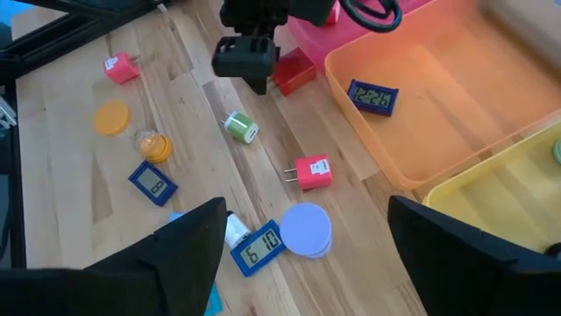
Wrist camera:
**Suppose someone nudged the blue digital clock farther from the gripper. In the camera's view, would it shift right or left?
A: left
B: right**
A: left

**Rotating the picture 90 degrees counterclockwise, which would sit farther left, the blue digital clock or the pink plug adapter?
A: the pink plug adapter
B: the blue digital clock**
A: the pink plug adapter

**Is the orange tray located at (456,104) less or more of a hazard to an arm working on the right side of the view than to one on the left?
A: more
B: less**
A: more

